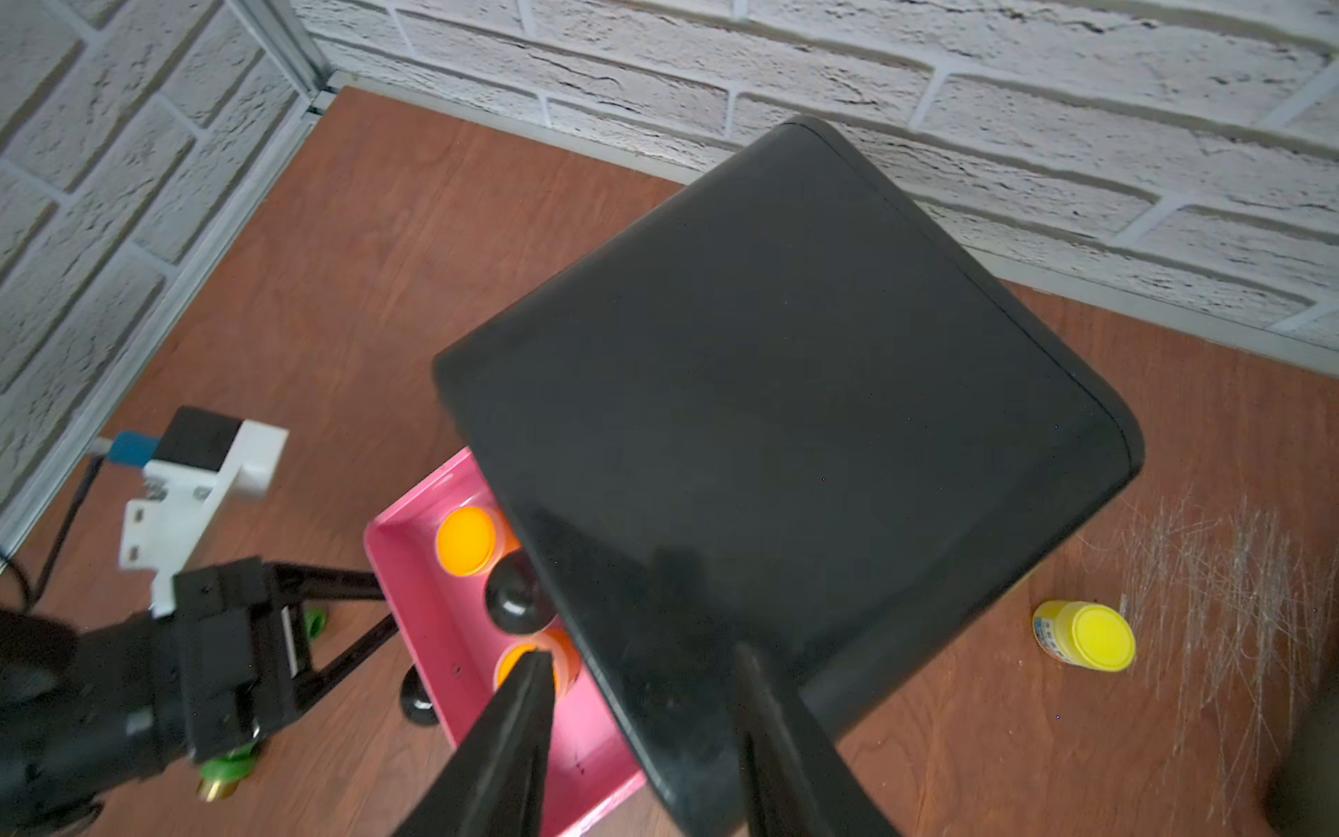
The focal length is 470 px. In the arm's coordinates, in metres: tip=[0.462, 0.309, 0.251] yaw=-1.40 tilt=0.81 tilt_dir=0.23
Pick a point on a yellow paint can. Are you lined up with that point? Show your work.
Yellow paint can: pixel (1084, 637)
Spot straight below the gripper: (663, 651)
Offset right in the image ≈ 0.237 m
Offset up in the image ≈ -0.004 m
Image right, in the arm's axes = (cos(yaw), sin(yaw)) = (cos(-1.40), sin(-1.40)) = (0.170, -0.985)
Image up, in the arm's axes = (-sin(yaw), cos(yaw)) = (0.985, 0.170)
Move = offset right × image right + offset up × image up = 0.237 × (0.170, -0.985) + (-0.004) × (0.985, 0.170) = (0.036, -0.234) m
Target = tip + move = (0.462, 0.309) + (0.036, -0.234) = (0.498, 0.075) m
Distance to move = √(0.036² + (-0.234)²) = 0.237 m
Lined up (within 0.02 m)? 0.237 ≥ 0.02, so no
